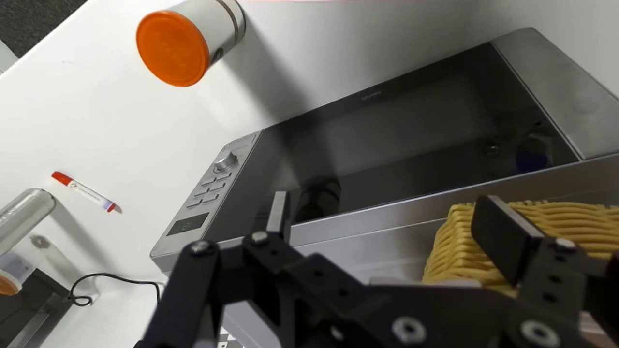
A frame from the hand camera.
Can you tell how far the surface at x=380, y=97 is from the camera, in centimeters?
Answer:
~40.2 centimeters.
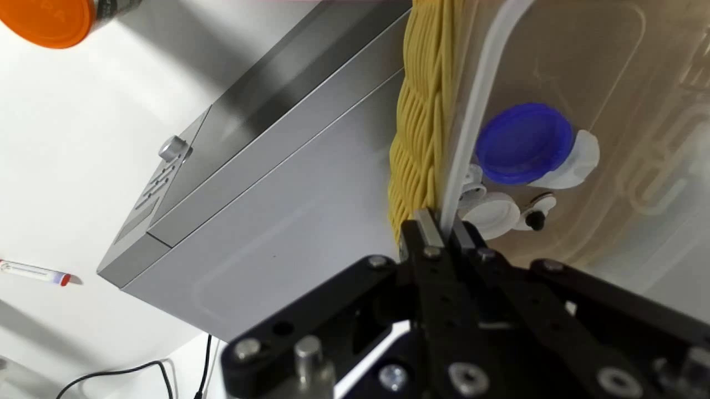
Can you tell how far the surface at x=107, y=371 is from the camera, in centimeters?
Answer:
~84.0 centimeters.
